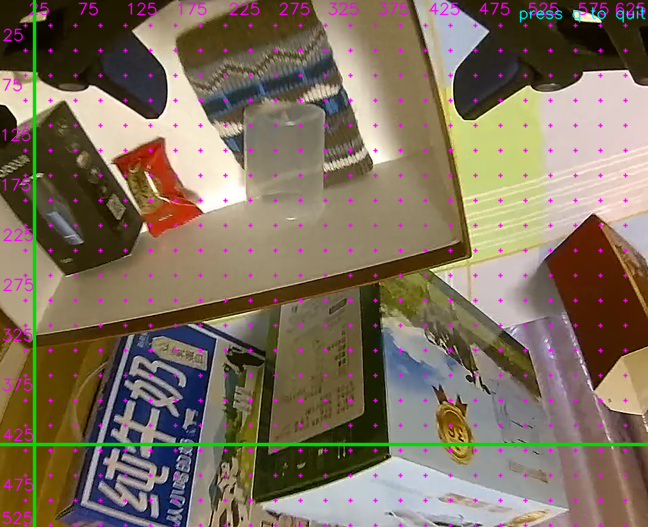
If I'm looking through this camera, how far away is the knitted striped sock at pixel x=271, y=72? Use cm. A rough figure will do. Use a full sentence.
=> From the lens, the knitted striped sock at pixel x=271, y=72 is about 27 cm away.
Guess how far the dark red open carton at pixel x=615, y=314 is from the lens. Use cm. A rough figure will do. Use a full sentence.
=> The depth of the dark red open carton at pixel x=615, y=314 is 32 cm.
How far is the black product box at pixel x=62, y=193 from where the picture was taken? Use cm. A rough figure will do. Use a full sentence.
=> The range from the camera to the black product box at pixel x=62, y=193 is 31 cm.
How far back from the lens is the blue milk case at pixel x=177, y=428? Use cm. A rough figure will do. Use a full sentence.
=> The distance from the camera to the blue milk case at pixel x=177, y=428 comes out to 39 cm.
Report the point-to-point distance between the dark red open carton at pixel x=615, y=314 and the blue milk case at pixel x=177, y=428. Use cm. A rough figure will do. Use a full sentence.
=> A string stretched from the dark red open carton at pixel x=615, y=314 to the blue milk case at pixel x=177, y=428 would measure 37 cm.
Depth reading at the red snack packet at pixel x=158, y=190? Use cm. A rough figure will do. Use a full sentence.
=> Looking through the camera, the red snack packet at pixel x=158, y=190 is about 33 cm away.
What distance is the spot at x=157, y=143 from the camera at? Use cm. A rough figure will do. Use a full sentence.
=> Judging by eye, the spot at x=157, y=143 is 33 cm from the camera.
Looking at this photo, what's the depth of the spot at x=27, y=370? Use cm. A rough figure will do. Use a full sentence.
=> In camera coordinates, the spot at x=27, y=370 has a depth of 77 cm.
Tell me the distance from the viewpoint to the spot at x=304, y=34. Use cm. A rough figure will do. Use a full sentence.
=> In camera coordinates, the spot at x=304, y=34 has a depth of 26 cm.
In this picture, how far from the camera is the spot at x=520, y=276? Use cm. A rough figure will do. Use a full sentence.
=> Measured from the camera, the spot at x=520, y=276 is 43 cm away.
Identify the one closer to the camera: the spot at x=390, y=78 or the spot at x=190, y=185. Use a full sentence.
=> In this photo, of the spot at x=390, y=78 and the spot at x=190, y=185, the one closer to the camera is the spot at x=390, y=78.
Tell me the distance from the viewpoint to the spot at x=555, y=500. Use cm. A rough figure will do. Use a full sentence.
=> The distance between the lens and the spot at x=555, y=500 is 36 cm.
